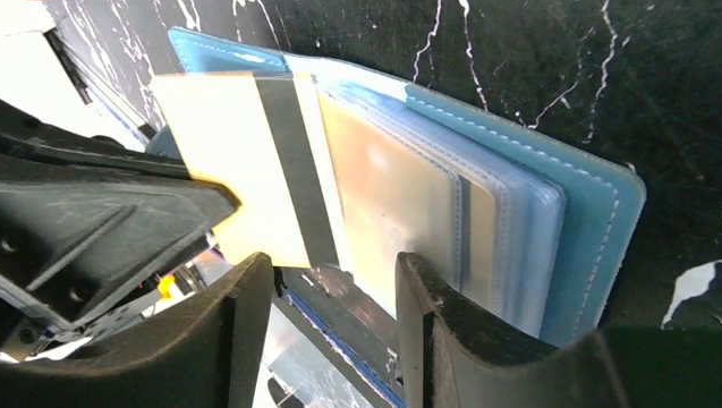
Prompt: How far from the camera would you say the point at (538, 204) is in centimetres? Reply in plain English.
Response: The depth at the point at (538, 204) is 10.2 cm.

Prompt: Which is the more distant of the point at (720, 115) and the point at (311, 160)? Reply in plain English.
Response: In this photo, of the point at (720, 115) and the point at (311, 160), the more distant one is the point at (311, 160).

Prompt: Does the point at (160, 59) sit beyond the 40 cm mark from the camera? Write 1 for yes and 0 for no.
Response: 0

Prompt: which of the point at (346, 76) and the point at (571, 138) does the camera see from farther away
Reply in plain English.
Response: From the camera's viewpoint, the farther of the point at (346, 76) and the point at (571, 138) is the point at (346, 76).

